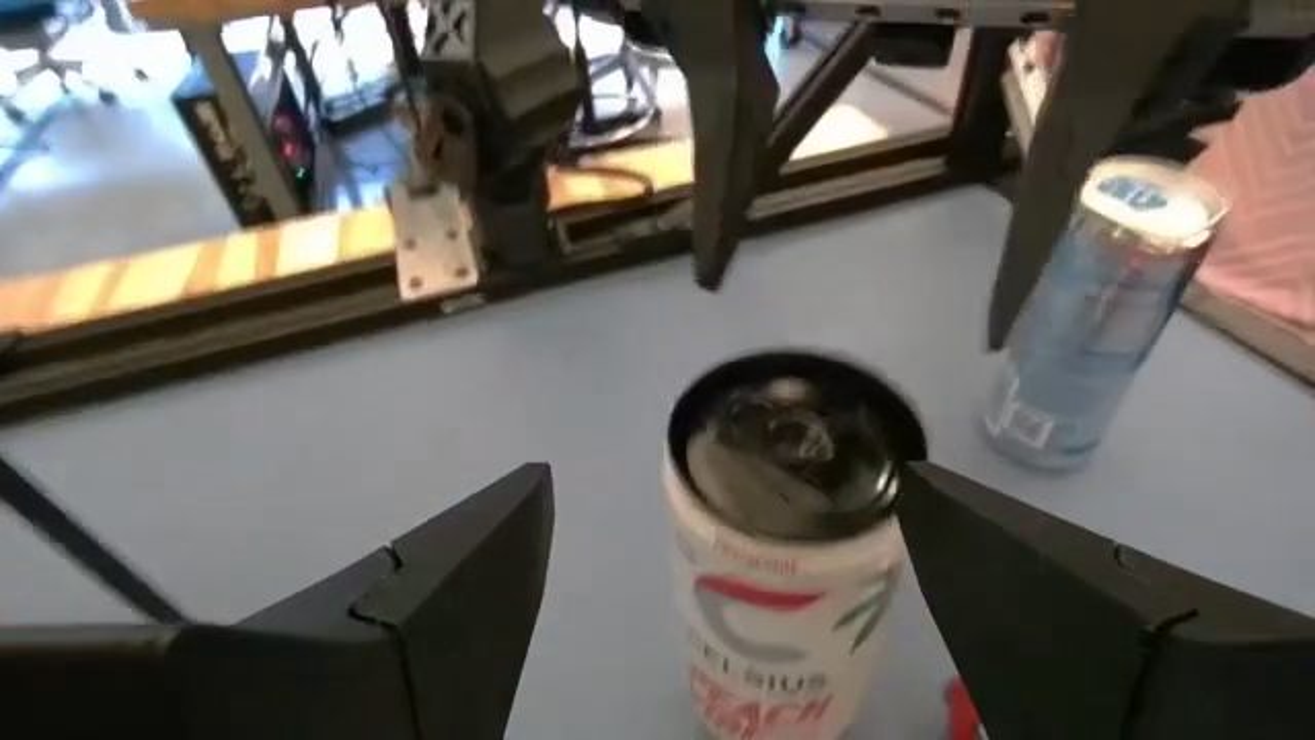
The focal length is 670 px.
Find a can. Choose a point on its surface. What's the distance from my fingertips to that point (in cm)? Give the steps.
Where the fingertips would meet: pixel (725, 490), depth: about 11.0 cm
Can: pixel (1131, 249), depth: about 23.8 cm
Ahead = object depth - fingertip depth = 23.8 - 11.0 = 12.8 cm
Right of the fingertips: about 15.9 cm
Down from the fingertips: about -6.4 cm
Straight-line distance = sqrt(ahead^2 + right^2 + down^2) = sqrt(12.8^2 + 15.9^2 + (-6.4)^2) = 21.4 cm
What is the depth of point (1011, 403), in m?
0.31
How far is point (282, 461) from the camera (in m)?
0.39
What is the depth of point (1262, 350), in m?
0.40
